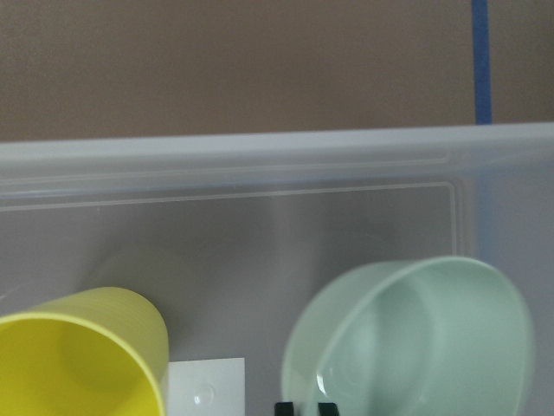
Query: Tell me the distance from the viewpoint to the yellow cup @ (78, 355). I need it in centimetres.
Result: 21.1 cm
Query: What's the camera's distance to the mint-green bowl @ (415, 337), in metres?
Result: 0.218 m
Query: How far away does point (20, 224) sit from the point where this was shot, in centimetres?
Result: 20.7 cm
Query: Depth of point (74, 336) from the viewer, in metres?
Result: 0.211 m
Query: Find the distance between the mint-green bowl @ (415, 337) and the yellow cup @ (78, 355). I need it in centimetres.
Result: 17.9 cm
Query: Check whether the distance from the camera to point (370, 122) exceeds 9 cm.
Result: yes
